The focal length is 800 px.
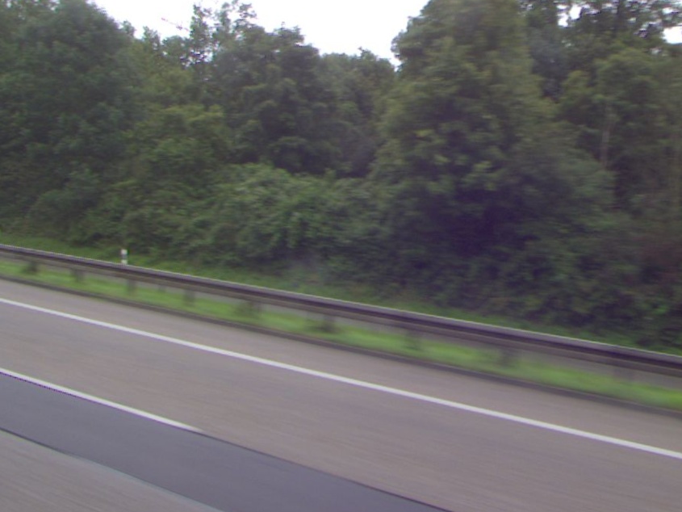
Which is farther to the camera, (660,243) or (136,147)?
(136,147)

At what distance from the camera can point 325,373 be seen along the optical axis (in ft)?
36.6

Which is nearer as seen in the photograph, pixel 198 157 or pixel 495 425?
pixel 495 425

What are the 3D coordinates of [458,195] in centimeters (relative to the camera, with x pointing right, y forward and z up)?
(500, 3348, 246)

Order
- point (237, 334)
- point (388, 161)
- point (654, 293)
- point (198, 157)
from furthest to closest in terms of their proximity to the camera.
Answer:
1. point (198, 157)
2. point (388, 161)
3. point (654, 293)
4. point (237, 334)

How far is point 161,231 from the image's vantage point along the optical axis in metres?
40.2

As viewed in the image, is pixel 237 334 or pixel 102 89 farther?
pixel 102 89

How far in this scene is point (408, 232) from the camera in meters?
33.5

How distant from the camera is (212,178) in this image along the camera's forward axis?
42.6 metres

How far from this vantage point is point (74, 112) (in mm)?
43965

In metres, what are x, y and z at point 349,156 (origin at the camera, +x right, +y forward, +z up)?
(0.66, 53.56, 6.34)

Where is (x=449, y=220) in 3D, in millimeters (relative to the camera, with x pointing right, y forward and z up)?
(4691, 33641, 1453)

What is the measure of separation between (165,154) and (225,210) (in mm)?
6093

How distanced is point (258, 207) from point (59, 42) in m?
14.6

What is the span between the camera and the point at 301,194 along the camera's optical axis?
121 ft

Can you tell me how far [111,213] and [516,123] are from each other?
70.6 feet

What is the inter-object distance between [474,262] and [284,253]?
31.4ft

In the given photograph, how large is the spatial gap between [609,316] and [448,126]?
9.37 m

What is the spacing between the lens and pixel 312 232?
35748mm

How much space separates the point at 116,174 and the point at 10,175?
19.8 feet

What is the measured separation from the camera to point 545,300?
3056 cm

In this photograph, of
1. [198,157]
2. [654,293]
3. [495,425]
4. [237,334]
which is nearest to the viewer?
[495,425]

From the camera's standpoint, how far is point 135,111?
4632cm
